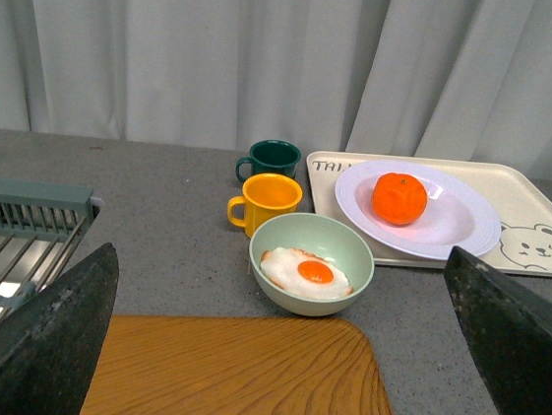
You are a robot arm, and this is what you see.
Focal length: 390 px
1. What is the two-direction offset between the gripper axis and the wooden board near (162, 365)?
0.081 metres left, then 0.249 metres down
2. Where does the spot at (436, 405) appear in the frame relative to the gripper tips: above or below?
below
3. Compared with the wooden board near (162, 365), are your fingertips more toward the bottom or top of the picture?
top
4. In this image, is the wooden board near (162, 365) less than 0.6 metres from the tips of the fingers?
yes
